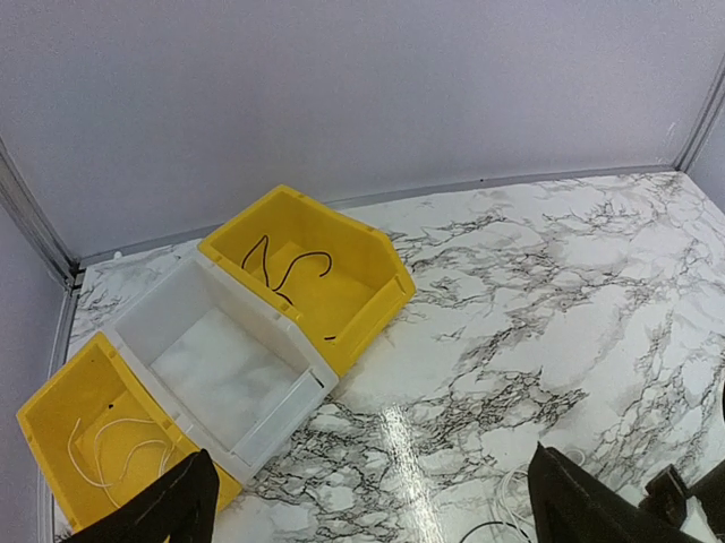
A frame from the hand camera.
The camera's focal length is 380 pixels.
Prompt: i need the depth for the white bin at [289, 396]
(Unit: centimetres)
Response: 28.9 centimetres

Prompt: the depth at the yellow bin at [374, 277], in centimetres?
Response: 39.3 centimetres

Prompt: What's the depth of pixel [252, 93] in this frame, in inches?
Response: 14.7 inches

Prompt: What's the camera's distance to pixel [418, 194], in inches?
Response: 20.3 inches

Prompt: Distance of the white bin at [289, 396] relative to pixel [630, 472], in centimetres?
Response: 32.5 centimetres

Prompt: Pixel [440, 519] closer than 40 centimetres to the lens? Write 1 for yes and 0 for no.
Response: 1

